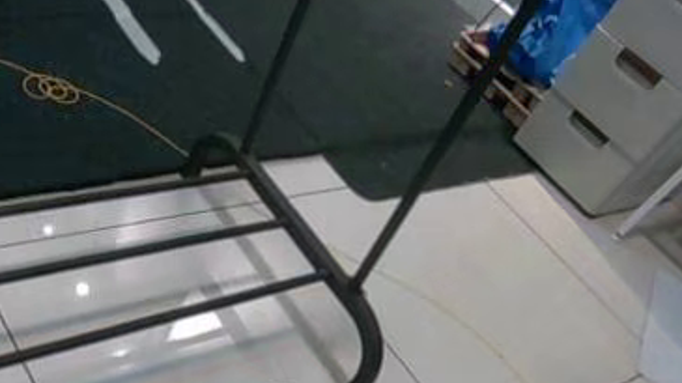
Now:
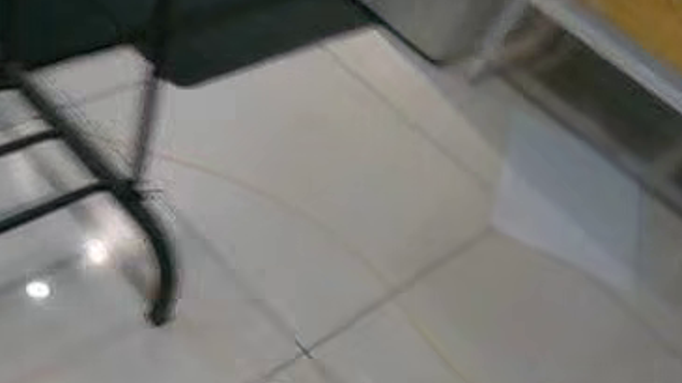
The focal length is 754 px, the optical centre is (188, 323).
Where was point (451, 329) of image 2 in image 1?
out of view
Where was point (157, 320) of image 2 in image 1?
out of view
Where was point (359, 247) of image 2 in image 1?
[521, 370]
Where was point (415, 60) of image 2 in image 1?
[569, 209]
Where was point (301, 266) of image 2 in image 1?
[470, 378]
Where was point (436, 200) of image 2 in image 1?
[589, 339]
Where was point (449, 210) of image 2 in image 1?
[601, 350]
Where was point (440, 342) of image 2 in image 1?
out of view
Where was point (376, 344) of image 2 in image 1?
out of view
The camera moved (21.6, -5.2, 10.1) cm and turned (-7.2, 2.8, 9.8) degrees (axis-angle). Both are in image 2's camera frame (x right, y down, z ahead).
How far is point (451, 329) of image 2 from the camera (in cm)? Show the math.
In image 1: out of view, so can't triangulate
Estimated depth ≈ 110.7 cm
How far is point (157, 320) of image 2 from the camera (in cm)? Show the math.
In image 1: out of view, so can't triangulate
Estimated depth ≈ 96.7 cm
